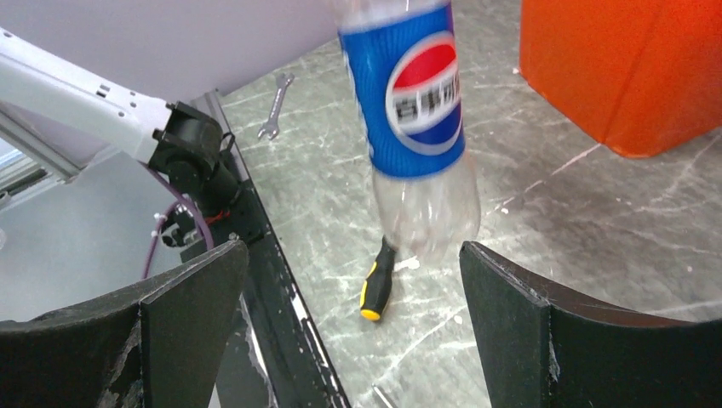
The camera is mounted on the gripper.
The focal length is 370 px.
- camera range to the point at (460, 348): 35.9 cm.
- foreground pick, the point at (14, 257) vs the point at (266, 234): The point at (266, 234).
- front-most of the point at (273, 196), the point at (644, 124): The point at (644, 124).
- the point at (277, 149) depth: 59.0 cm.
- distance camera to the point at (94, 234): 56.9 cm.
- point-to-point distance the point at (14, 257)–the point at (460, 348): 69.7 cm.
